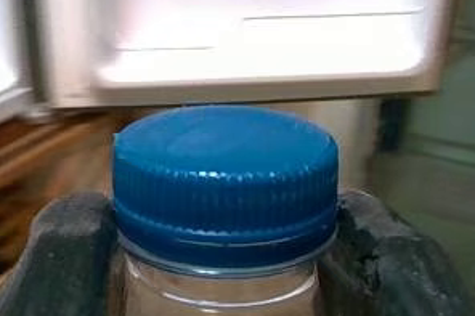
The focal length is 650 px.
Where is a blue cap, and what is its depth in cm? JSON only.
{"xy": [227, 183], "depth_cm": 7.2}
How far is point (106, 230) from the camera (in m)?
0.080
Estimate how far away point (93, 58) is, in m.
0.565
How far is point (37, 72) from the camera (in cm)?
62.9
